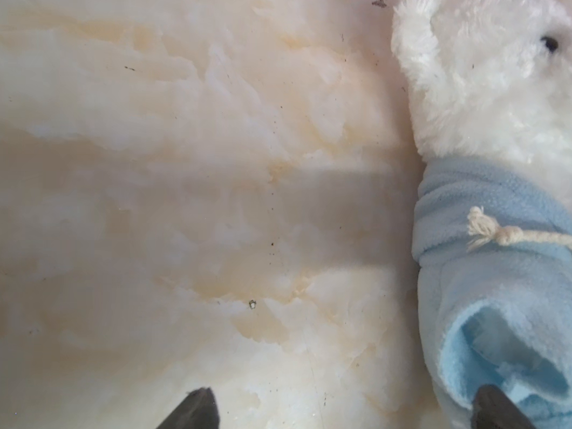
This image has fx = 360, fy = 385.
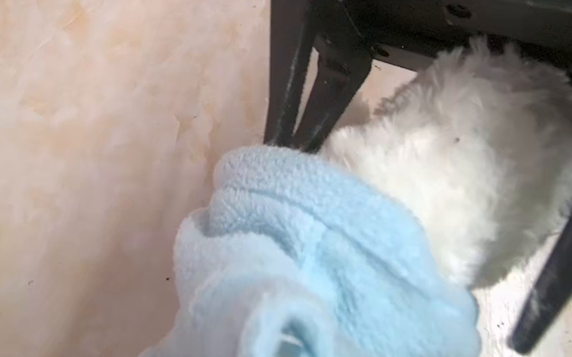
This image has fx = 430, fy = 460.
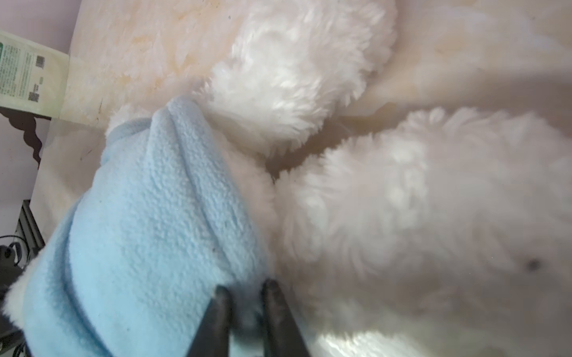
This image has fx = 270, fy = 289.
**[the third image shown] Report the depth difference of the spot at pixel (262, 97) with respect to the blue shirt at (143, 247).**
24 millimetres.

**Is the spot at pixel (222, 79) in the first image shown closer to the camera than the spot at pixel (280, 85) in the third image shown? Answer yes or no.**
No.

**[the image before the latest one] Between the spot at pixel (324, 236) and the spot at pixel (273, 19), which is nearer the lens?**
The spot at pixel (324, 236).

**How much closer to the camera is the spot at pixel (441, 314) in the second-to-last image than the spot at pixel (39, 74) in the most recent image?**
332 millimetres.

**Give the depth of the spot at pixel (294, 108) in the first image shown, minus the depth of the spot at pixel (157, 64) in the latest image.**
-74 millimetres.

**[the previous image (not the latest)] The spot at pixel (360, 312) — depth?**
107 millimetres.

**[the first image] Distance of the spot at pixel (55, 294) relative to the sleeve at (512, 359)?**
173 millimetres.

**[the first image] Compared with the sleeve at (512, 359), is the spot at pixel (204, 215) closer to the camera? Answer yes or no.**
No.

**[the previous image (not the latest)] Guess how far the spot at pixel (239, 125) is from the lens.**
348 millimetres.

